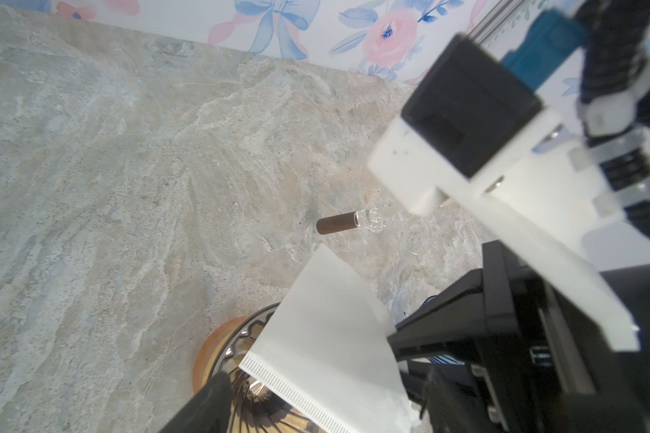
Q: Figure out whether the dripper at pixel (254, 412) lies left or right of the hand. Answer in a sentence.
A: In the photo, the dripper at pixel (254, 412) is found to the left of the gripper.
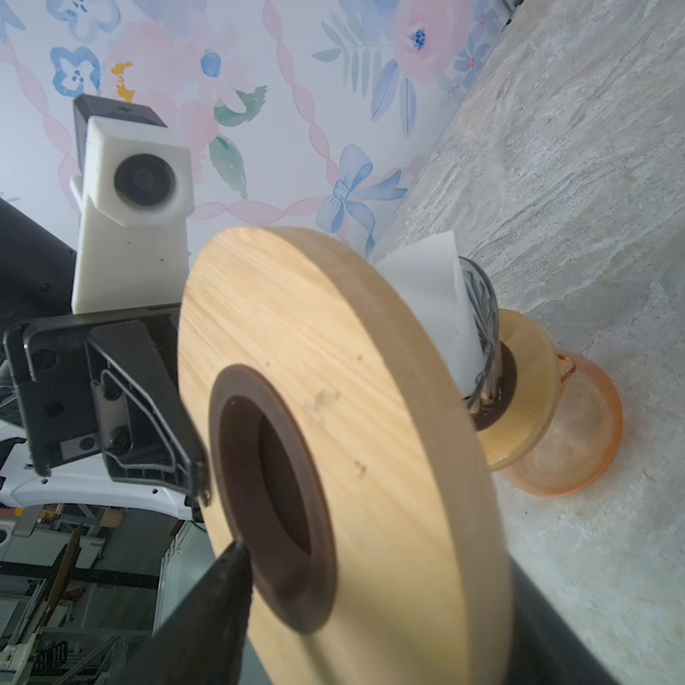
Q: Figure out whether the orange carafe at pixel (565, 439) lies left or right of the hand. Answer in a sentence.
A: In the photo, the orange carafe at pixel (565, 439) is found to the right of the gripper.
